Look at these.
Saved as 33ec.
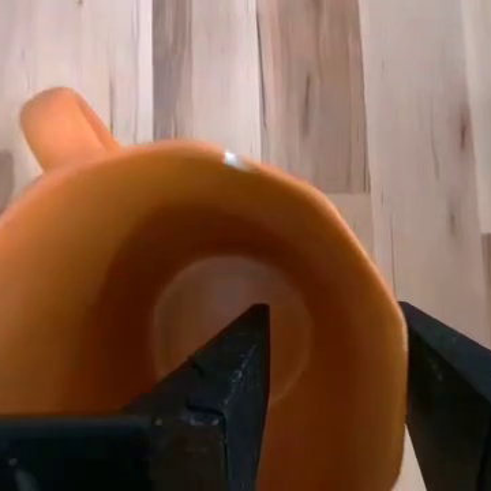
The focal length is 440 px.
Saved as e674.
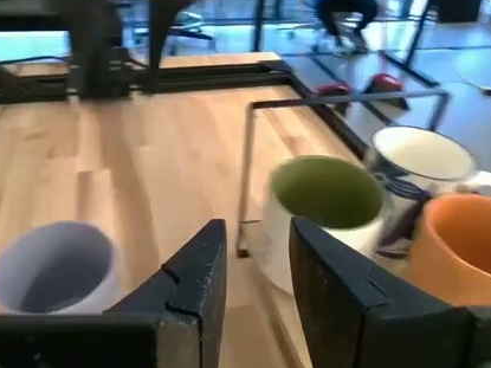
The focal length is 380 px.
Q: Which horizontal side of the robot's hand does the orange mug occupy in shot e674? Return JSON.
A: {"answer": "right"}
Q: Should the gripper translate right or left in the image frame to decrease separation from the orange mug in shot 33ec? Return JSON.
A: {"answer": "left"}
